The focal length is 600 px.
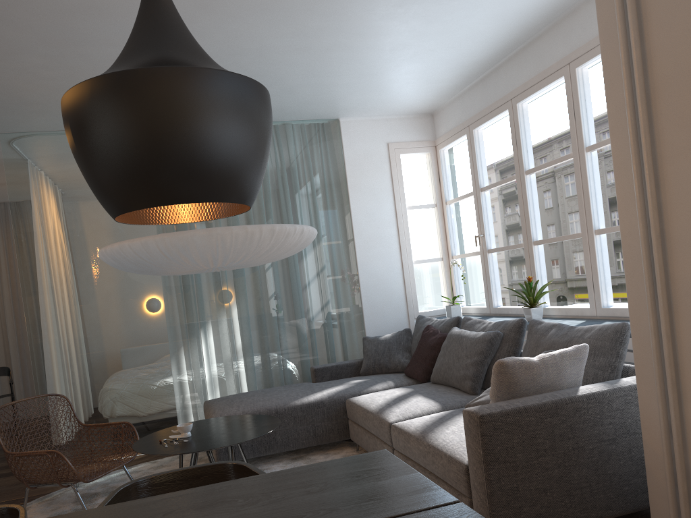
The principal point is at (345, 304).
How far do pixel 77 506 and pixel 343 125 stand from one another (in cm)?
385

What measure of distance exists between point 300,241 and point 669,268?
2304 mm

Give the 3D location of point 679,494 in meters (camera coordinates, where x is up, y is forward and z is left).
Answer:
(-0.68, 2.12, -1.19)

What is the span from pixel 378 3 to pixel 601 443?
8.54ft

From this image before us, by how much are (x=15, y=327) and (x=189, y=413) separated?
3.72 meters

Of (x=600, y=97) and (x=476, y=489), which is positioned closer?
(x=476, y=489)

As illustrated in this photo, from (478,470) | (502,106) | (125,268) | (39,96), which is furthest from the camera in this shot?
(502,106)

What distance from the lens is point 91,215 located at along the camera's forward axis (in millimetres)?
5003

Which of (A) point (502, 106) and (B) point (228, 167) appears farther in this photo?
(A) point (502, 106)

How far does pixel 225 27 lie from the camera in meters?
3.44

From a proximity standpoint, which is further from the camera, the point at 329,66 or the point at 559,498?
the point at 329,66

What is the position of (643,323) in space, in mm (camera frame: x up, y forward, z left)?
(-73, 2238, -1117)

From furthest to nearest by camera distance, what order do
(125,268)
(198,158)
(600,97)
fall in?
(600,97) > (125,268) > (198,158)

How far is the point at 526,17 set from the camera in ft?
12.5

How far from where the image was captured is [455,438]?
2.89 m

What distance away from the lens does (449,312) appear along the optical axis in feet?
17.9

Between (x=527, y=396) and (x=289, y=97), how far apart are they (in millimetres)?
3267

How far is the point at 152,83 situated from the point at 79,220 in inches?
173

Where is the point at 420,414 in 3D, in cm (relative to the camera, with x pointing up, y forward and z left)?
(-66, 355, -44)

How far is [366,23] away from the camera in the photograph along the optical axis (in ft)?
11.9

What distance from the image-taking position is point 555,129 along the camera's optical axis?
26786 mm

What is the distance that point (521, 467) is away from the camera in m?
2.43

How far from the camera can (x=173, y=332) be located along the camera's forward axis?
518 centimetres
